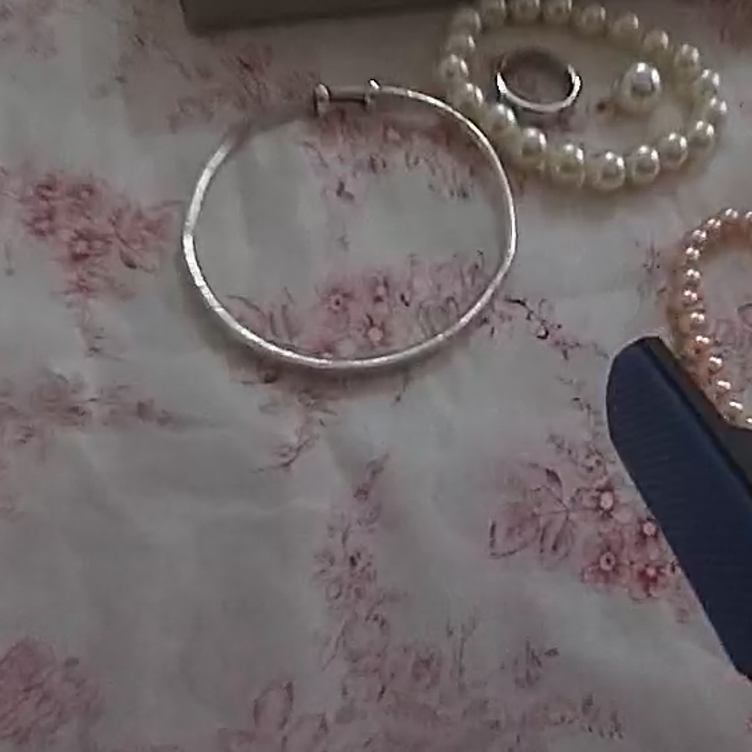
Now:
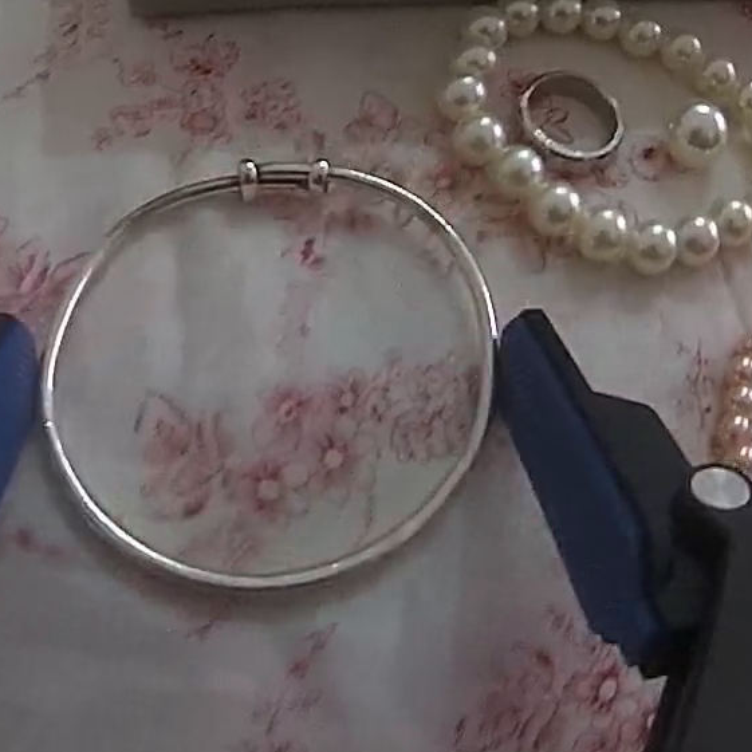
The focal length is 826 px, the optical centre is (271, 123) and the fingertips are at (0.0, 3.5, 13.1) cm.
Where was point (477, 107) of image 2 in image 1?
[463, 78]
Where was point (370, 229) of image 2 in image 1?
[388, 170]
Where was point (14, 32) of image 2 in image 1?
[93, 47]
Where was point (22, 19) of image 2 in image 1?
[98, 37]
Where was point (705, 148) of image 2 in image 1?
[645, 97]
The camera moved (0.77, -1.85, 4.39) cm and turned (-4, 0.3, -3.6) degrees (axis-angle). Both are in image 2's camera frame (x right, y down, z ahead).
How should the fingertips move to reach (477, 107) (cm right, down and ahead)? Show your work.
Match in image 1: (463, 78)
Lens distortion: small
Without the rotation = (463, 78) rotated by (4, -0.3, 3.6) degrees = (464, 32)
Disparity in y = 32 - 107 = -75 px
Pixels from centre = 32 - 123 = -91 px
Depth = (focal length * move down - pixels from centre * move ahead) / disparity = (826 * (-1.85) - (-91) * 4.39) / (-75) = (-1528.1 - (-399.49)) / (-75) = -1128.61 / (-75) = 15.0 cm
Right of the camera = (x - centre x) * depth / focal length = (477 - 271) * 15.0 / 826 = 3.7 cm
Down from the camera = (y - centre y) * depth / focal length = (107 - 123) * 15.0 / 826 = -0.3 cm
Offset = (right, down, depth) - fingertips = (3.7, -0.3, 15.0) - (0.0, 3.5, 13.1) = (3.7, -3.8, 1.9) cm
Is that point where the fingertips would close? no
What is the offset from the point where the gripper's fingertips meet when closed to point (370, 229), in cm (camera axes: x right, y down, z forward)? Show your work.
Match in image 1: (388, 170)
Lens distortion: small
Without the rotation = (388, 170) rotated by (4, -0.3, 3.6) degrees = (382, 119)
Disparity in y = 119 - 229 = -110 px
Pixels from centre = 119 - 123 = -4 px
Depth = (focal length * move down - pixels from centre * move ahead) / disparity = (826 * (-1.85) - (-4) * 4.39) / (-110) = (-1528.1 - (-17.56)) / (-110) = -1510.54 / (-110) = 13.7 cm
Right of the camera = (x - centre x) * depth / focal length = (370 - 271) * 13.7 / 826 = 1.6 cm
Down from the camera = (y - centre y) * depth / focal length = (229 - 123) * 13.7 / 826 = 1.8 cm
Offset = (right, down, depth) - fingertips = (1.6, 1.8, 13.7) - (0.0, 3.5, 13.1) = (1.6, -1.7, 0.6) cm
Is that point where the fingertips would close? maybe
